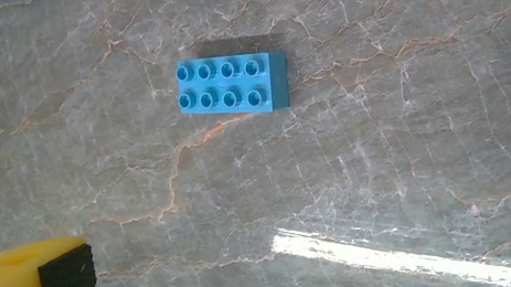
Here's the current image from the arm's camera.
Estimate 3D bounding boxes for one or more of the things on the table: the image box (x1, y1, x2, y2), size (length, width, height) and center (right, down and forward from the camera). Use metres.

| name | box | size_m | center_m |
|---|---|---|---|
| blue toy brick | [177, 52, 289, 114] | [0.066, 0.031, 0.023] | [-0.013, -0.034, 0.249] |

